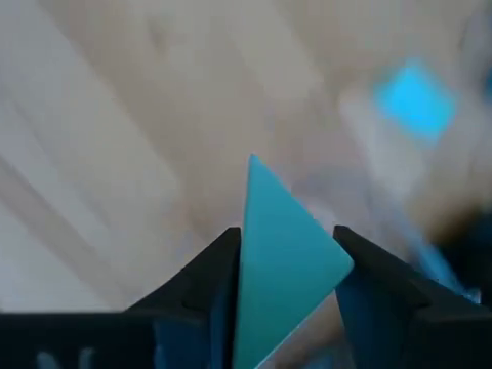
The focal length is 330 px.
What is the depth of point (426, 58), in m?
0.285
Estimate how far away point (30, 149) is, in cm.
24.9
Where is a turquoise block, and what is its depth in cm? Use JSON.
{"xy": [414, 101], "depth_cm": 29.2}
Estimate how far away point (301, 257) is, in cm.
8.2
